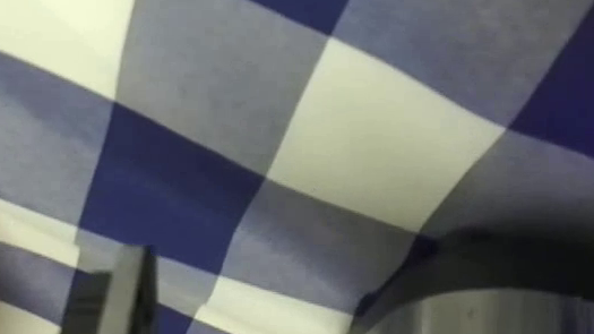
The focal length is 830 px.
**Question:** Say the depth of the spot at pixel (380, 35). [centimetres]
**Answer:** 16.1 cm

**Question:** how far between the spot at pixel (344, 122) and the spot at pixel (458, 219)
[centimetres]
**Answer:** 3.8 cm

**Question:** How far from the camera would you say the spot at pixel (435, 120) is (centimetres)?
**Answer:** 17.4 cm

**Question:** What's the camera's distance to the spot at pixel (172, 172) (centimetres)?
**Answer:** 20.3 cm

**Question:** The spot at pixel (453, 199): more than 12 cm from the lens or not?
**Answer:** yes

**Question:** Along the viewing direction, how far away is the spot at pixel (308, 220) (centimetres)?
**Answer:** 20.6 cm

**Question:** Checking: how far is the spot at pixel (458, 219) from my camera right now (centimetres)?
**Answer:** 19.5 cm

